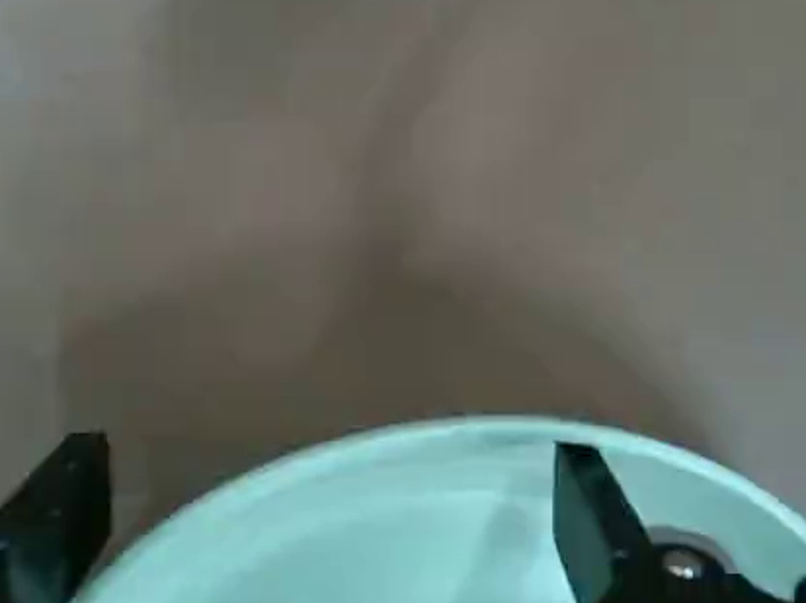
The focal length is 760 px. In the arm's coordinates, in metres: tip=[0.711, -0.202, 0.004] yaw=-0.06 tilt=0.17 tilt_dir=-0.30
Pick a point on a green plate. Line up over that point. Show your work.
Green plate: pixel (393, 541)
Going straight down, the gripper lands at: (336, 447)
Offset right in the picture ≈ 0.011 m
Offset up in the picture ≈ -0.018 m
Picture right, in the arm's axes = (cos(yaw), sin(yaw)) = (cos(-0.06), sin(-0.06)) = (0.998, -0.060)
Picture up, in the arm's axes = (-sin(yaw), cos(yaw)) = (0.060, 0.998)
Move = offset right * picture right + offset up * picture up = 0.011 * (0.998, -0.060) + (-0.018) * (0.060, 0.998) = (0.010, -0.019) m
New position = tip + move = (0.711, -0.202) + (0.010, -0.019) = (0.721, -0.221) m
Distance to move = sqrt(0.010^2 + (-0.019)^2) = 0.021 m
Lined up before moving (within 0.02 m)? 0.021 >= 0.02, so no
